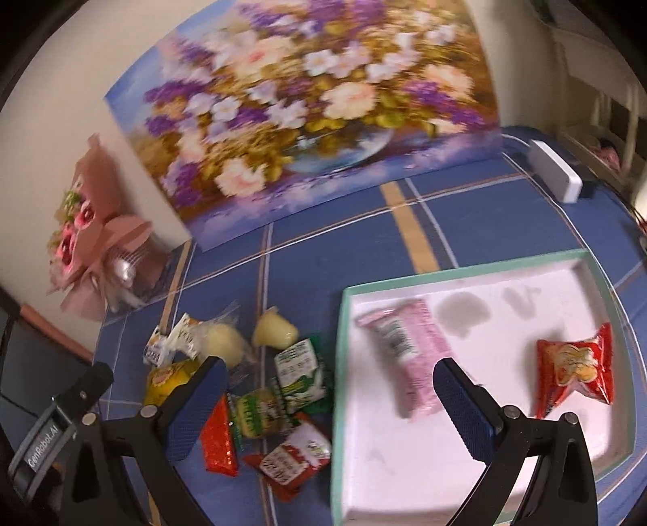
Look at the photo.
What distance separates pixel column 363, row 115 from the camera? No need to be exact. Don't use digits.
Two hundred eighty-three millimetres
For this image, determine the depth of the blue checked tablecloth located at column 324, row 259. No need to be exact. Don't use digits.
Three hundred fifteen millimetres
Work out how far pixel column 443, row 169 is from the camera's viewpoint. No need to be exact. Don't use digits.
Three hundred twenty-eight millimetres
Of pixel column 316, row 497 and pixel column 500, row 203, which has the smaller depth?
Pixel column 316, row 497
